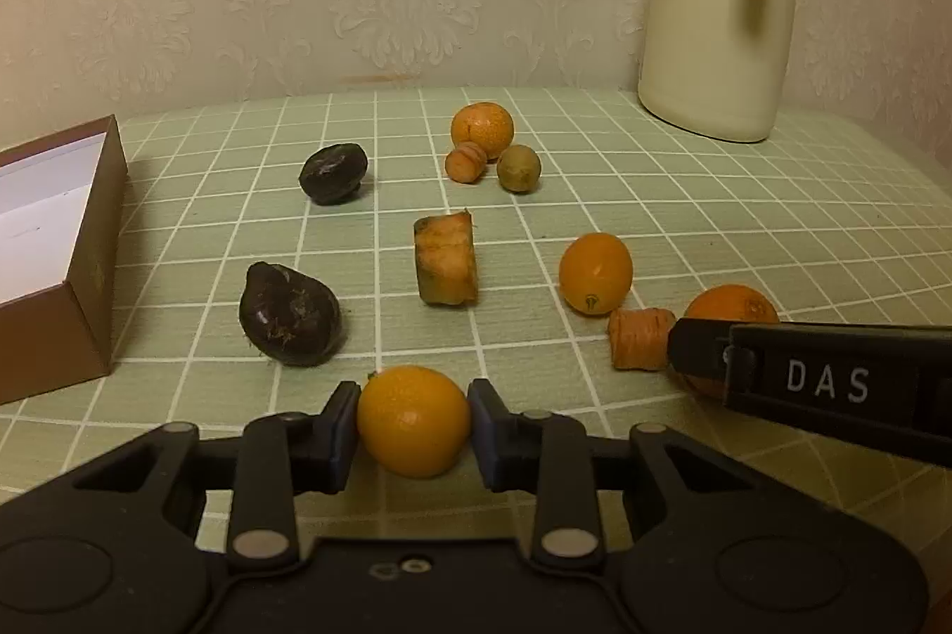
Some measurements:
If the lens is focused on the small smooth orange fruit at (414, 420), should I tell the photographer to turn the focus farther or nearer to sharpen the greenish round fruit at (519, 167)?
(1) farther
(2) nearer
1
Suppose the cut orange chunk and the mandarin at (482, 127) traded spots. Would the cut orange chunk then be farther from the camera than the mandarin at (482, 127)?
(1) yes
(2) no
1
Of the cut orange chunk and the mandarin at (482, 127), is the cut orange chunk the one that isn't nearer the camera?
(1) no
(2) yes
1
